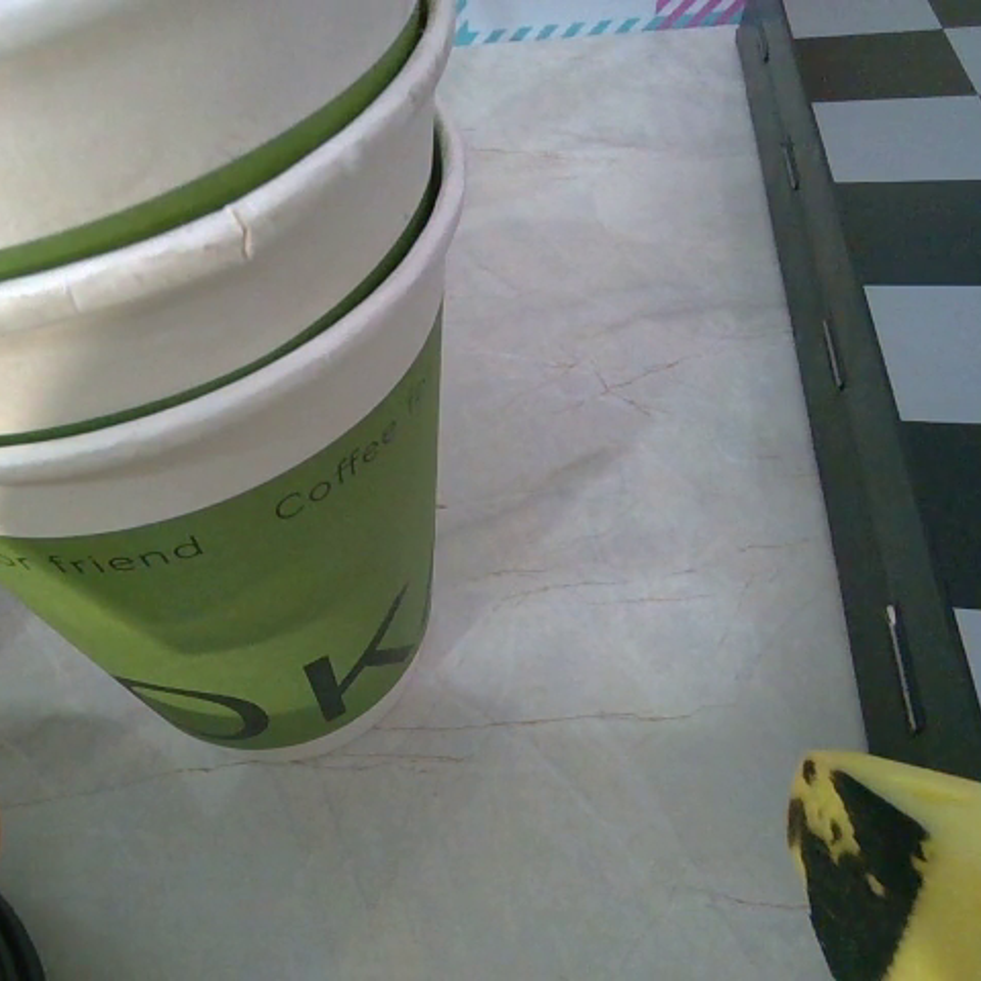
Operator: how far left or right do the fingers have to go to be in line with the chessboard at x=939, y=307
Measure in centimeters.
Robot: right by 11.4 centimeters
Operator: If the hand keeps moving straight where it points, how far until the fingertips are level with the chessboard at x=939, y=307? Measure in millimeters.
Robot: 97 millimeters
